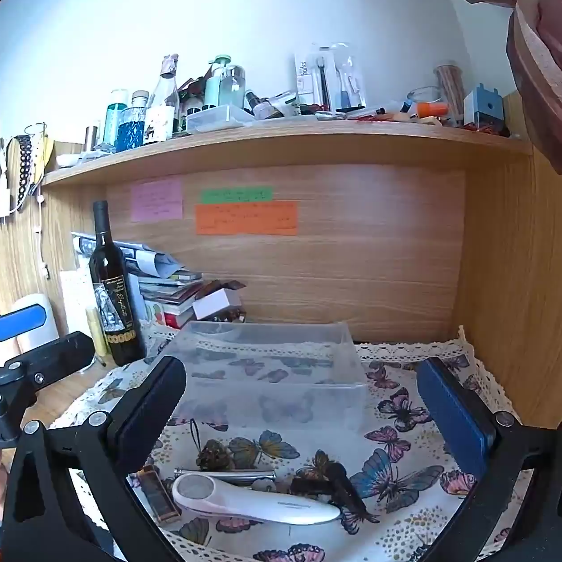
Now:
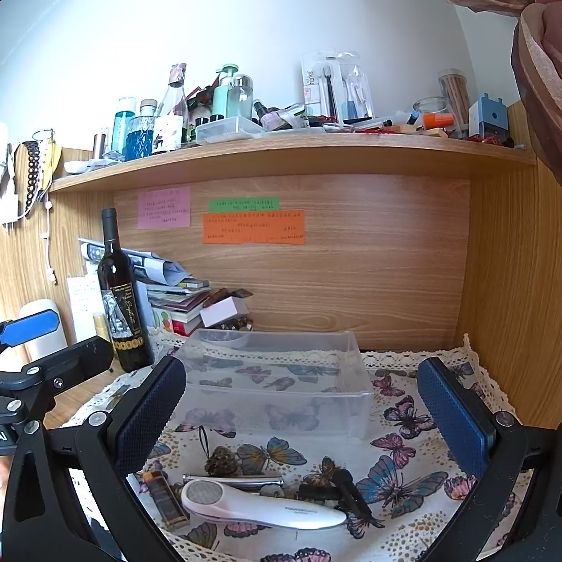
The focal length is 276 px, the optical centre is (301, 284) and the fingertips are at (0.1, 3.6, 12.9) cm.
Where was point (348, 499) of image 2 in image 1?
[342, 494]
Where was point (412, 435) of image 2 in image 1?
[406, 428]
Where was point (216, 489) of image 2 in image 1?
[208, 483]
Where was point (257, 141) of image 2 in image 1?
[248, 129]
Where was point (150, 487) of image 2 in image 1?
[142, 482]
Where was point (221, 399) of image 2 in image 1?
[214, 392]
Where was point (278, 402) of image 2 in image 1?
[271, 394]
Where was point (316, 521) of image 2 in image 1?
[310, 516]
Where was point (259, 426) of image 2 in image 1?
[252, 418]
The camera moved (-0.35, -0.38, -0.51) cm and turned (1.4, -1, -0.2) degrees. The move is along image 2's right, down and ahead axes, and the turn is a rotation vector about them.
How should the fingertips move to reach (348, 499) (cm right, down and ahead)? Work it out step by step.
Match in image 1: (342, 494)
Lens distortion: too large to triangulate
Depth ≈ 19.8 cm
Right of the camera ≈ 4.5 cm
Down from the camera ≈ 20.2 cm
Offset = (right, down, depth) - fingertips = (4.5, 20.2, 19.8) - (0.1, 3.6, 12.9) = (4.4, 16.6, 6.9) cm
Would closing now pinch that exact spot? no
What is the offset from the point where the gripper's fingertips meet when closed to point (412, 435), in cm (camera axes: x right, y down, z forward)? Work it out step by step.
Match in image 1: (406, 428)
Lens distortion: too large to triangulate
Depth ≈ 28.8 cm
Right of the camera ≈ 13.9 cm
Down from the camera ≈ 18.9 cm
Offset = (right, down, depth) - fingertips = (13.9, 18.9, 28.8) - (0.1, 3.6, 12.9) = (13.8, 15.3, 15.9) cm
Would closing now pinch that exact spot? no
